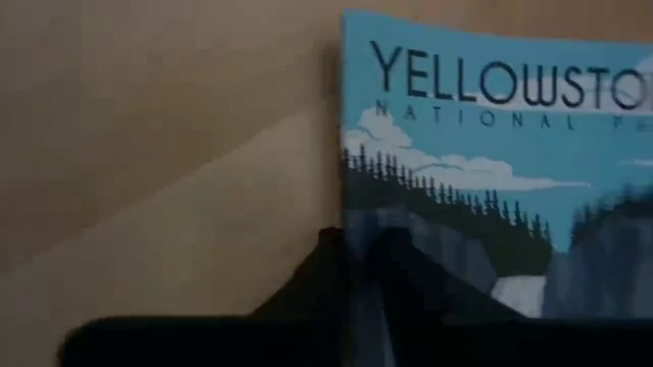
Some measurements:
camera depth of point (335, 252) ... 86 mm.
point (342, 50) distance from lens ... 96 mm.
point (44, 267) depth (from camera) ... 91 mm.
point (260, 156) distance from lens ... 101 mm.
